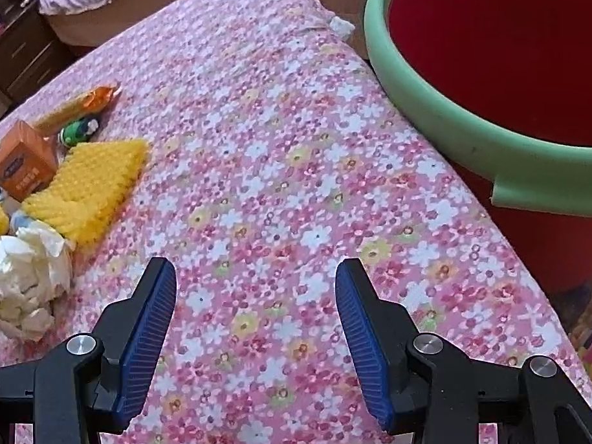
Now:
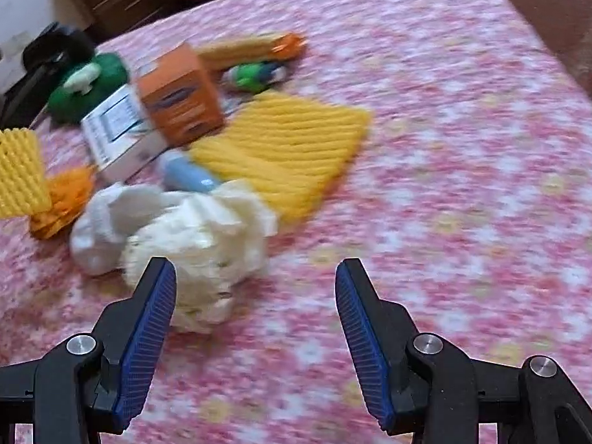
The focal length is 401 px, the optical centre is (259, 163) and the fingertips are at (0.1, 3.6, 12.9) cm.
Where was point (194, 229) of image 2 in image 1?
[1, 260]
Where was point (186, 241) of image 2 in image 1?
out of view
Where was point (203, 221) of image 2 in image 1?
[5, 254]
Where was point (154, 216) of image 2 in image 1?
out of view
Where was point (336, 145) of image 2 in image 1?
[114, 175]
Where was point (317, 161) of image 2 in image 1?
[102, 191]
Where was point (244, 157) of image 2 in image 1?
[56, 202]
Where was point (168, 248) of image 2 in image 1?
out of view
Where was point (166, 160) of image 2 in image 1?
[13, 219]
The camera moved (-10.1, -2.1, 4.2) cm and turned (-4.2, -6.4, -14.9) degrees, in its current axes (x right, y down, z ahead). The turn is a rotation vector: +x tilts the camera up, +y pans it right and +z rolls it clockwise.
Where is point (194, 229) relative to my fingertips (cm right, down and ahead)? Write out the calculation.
Same point in image 1: (1, 260)
Lens distortion: too large to triangulate
Depth ≈ 15.4 cm
Right of the camera = (x − centre x) × depth ÷ focal length = (194 − 259) × 15.4 ÷ 401 = -2.5 cm
Down from the camera = (y − centre y) × depth ÷ focal length = (229 − 163) × 15.4 ÷ 401 = 2.5 cm
Offset = (right, down, depth) − fingertips = (-2.5, 2.5, 15.4) − (0.1, 3.6, 12.9) = (-2.6, -1.1, 2.5) cm
Between the fingers? no
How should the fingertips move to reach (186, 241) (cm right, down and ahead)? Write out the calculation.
Same point in image 1: out of view, so can't triangulate
Depth ≈ 15.1 cm
Right of the camera = (x − centre x) × depth ÷ focal length = (186 − 259) × 15.1 ÷ 401 = -2.7 cm
Down from the camera = (y − centre y) × depth ÷ focal length = (241 − 163) × 15.1 ÷ 401 = 2.9 cm
Offset = (right, down, depth) − fingertips = (-2.7, 2.9, 15.1) − (0.1, 3.6, 12.9) = (-2.8, -0.7, 2.2) cm
Between the fingers? no
